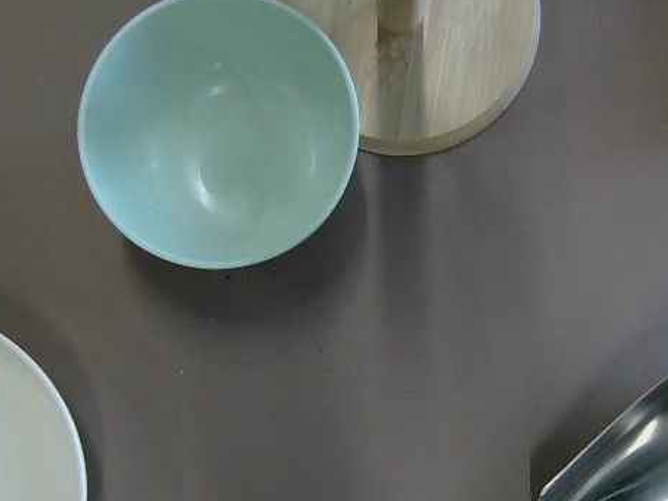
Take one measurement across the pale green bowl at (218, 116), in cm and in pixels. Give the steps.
Physical size ≈ 13.3 cm
Opposite edges: (79, 130), (357, 130)
Size in pixels = 357 - 79 = 278 px
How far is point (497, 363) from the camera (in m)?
0.368
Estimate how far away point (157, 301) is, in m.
0.373
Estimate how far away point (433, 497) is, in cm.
36.7
